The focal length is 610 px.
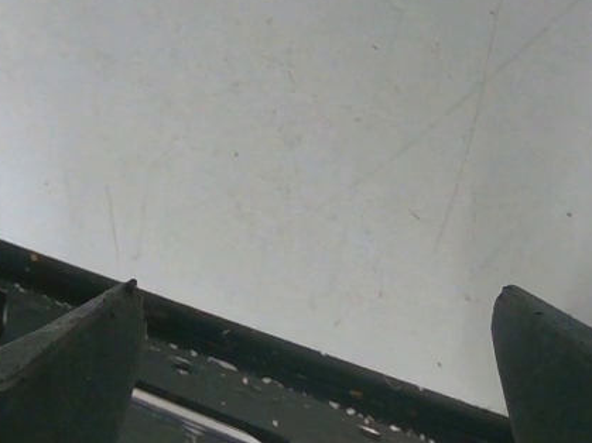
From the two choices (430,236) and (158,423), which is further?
(158,423)

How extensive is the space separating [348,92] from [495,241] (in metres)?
0.139

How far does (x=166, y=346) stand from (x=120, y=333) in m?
0.364

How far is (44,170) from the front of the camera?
505 mm

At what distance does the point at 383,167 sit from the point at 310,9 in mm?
118

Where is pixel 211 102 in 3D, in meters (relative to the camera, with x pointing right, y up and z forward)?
(-0.061, 0.087, 0.447)

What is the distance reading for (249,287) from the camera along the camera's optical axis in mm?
454

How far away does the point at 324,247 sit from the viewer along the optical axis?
1.413ft

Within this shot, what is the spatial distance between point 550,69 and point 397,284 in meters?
0.168

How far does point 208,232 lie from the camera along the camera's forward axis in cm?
46.1

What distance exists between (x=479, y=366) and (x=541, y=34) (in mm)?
217

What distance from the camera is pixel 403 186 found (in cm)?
40.7

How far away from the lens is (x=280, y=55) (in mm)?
425

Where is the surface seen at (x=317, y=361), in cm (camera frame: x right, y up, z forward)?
(1.6, -10.4, 45.1)

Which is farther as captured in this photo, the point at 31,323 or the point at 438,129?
the point at 31,323

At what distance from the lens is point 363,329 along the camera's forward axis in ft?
1.404

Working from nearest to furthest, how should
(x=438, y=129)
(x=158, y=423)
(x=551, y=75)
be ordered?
(x=551, y=75)
(x=438, y=129)
(x=158, y=423)

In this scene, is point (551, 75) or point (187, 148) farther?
point (187, 148)

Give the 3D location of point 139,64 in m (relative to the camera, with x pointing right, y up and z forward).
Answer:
(-0.117, 0.118, 0.464)

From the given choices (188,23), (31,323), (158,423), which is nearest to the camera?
(188,23)

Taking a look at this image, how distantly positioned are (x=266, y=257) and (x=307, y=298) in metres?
0.042

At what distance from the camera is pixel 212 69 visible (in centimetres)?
44.4

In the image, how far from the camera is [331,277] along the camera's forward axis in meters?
0.432
